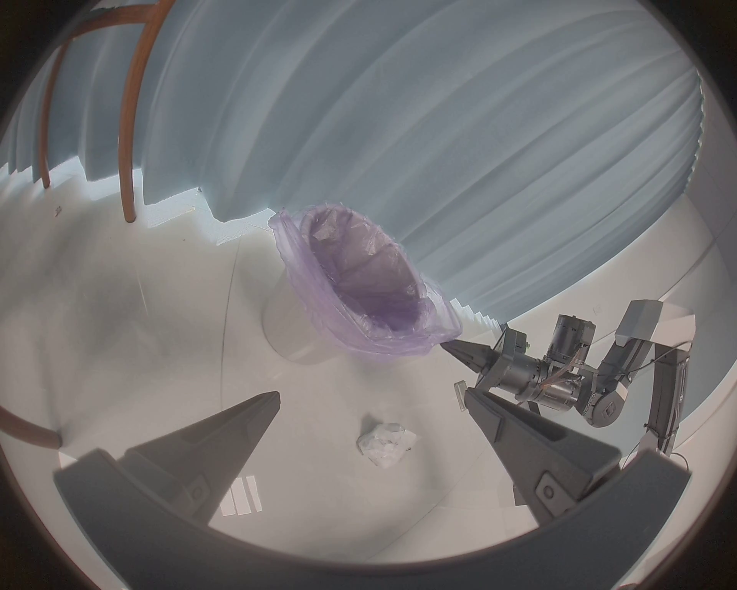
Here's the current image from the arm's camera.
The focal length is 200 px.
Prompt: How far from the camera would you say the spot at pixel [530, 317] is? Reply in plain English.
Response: Roughly 149.9 cm.

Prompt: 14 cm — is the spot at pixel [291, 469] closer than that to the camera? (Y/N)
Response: N

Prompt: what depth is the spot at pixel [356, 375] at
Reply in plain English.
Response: 47.1 cm, roughly.

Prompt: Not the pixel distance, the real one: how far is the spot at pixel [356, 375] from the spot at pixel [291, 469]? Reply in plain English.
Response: Straight line: 25.5 cm.

